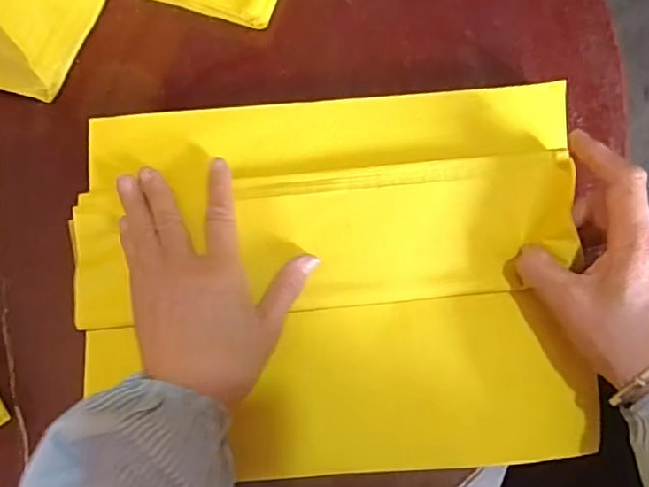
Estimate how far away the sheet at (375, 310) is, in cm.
39.4
